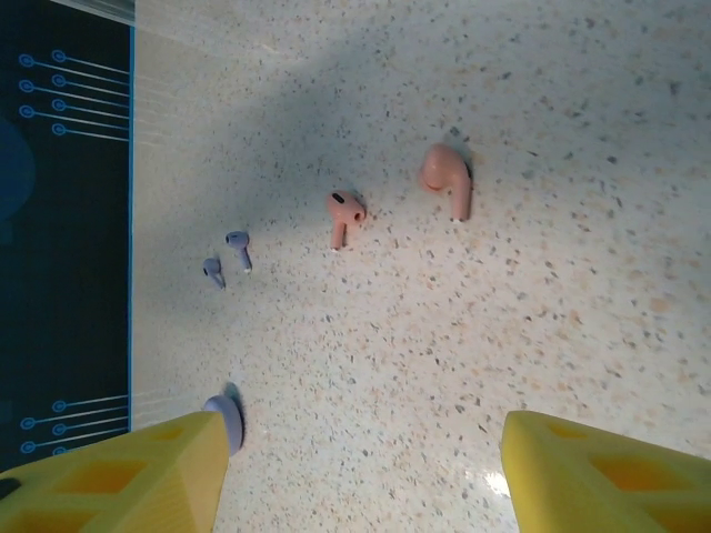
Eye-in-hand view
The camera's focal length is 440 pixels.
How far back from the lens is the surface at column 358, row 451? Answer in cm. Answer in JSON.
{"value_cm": 22.8}

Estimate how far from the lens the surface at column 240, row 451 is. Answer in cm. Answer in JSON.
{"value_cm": 34.3}

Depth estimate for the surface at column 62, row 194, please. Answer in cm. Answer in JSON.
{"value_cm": 66.6}

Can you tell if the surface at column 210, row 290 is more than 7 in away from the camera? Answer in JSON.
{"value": true}

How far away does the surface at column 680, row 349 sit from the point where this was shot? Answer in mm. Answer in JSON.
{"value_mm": 118}

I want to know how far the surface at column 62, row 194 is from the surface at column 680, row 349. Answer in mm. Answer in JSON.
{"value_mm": 785}

